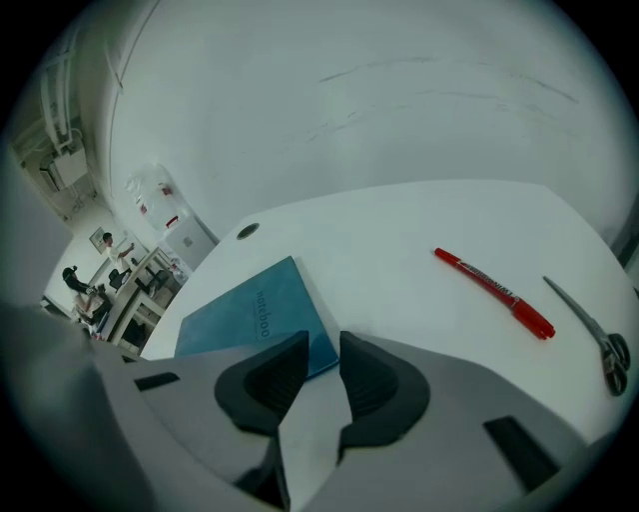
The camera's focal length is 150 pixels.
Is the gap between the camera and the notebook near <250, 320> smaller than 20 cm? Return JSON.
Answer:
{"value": true}
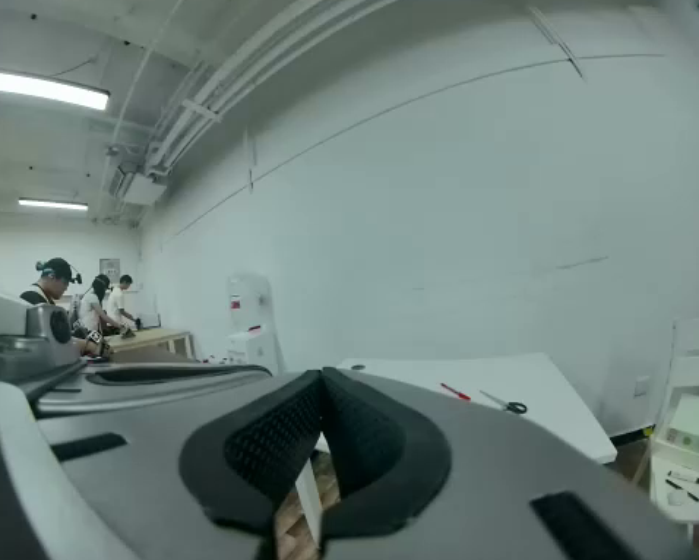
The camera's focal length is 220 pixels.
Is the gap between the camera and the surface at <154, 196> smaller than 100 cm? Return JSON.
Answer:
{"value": false}
